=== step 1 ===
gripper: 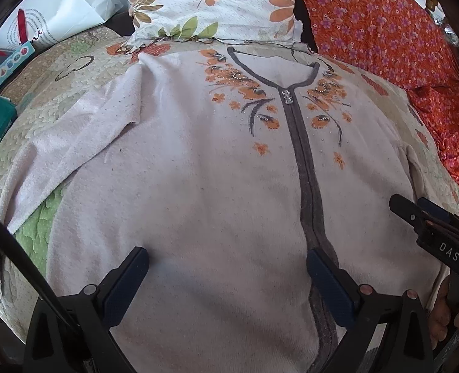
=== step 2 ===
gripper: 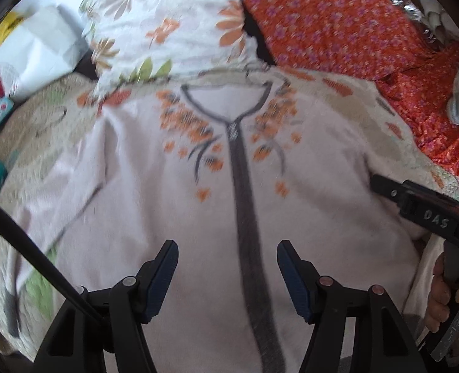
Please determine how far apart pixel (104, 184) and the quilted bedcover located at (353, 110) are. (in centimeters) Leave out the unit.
48.4
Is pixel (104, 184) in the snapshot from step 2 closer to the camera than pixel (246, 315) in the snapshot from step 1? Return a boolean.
False
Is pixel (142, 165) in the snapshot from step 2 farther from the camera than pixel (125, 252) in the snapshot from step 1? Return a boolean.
True
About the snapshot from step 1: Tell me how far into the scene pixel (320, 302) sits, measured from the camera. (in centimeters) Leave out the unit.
10.3
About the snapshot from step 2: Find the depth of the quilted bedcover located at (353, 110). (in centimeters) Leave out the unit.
33.1
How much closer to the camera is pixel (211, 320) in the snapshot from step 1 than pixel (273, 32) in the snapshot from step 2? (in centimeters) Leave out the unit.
29.5
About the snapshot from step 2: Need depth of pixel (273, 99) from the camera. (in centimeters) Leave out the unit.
30.4
